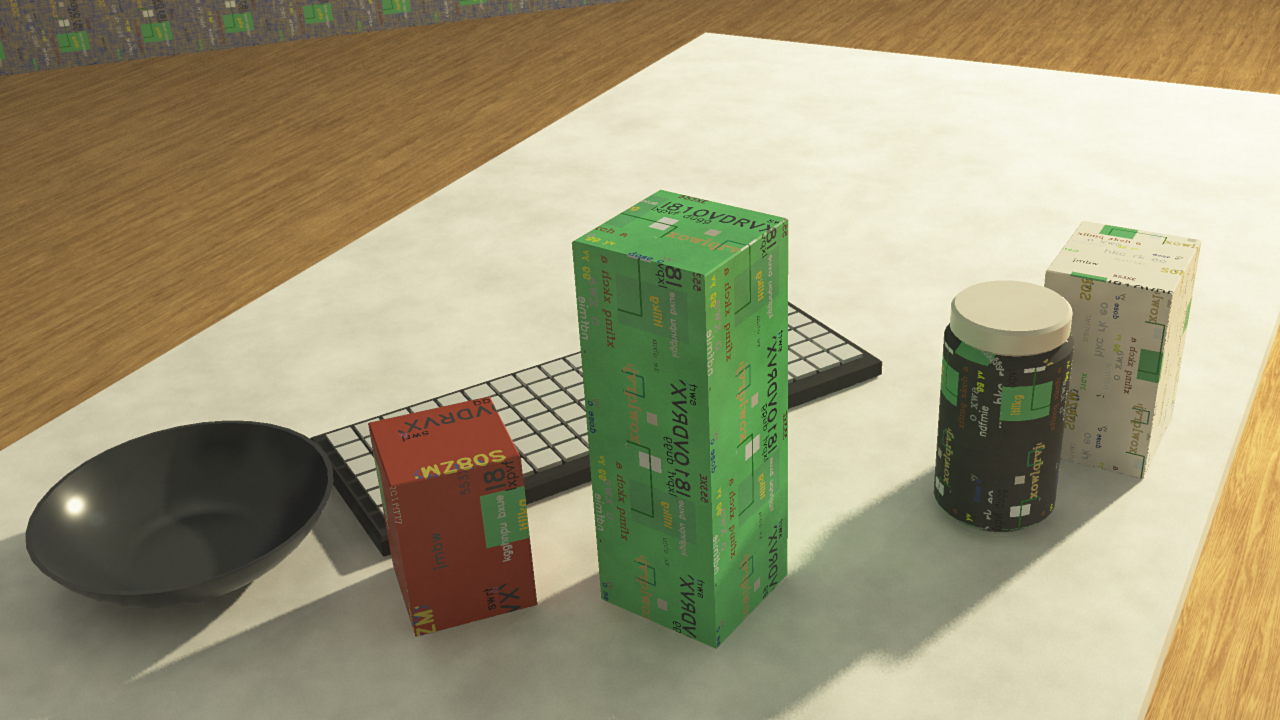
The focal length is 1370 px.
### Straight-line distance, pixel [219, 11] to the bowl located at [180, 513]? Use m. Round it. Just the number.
3.39

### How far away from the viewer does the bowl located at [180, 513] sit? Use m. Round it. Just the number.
0.82

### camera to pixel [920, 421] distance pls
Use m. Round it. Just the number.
0.88

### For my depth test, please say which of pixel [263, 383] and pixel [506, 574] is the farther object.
pixel [263, 383]

